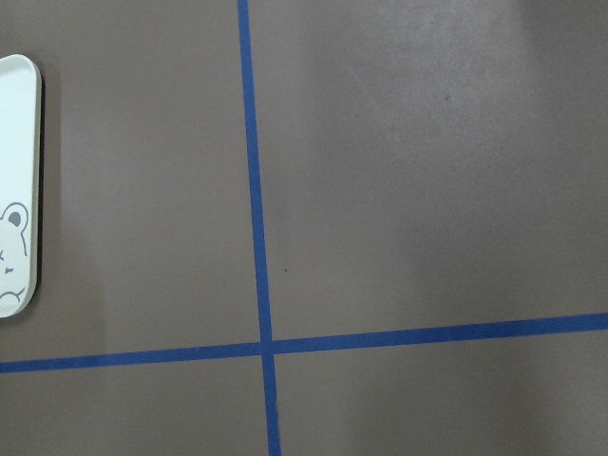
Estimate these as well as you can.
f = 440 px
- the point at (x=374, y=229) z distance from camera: 0.325 m
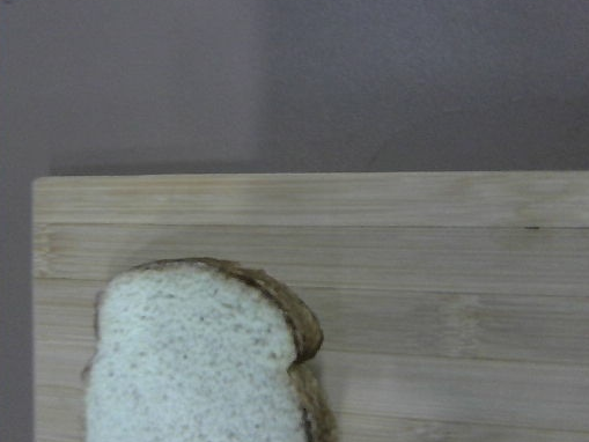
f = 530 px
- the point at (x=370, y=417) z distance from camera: 0.199 m
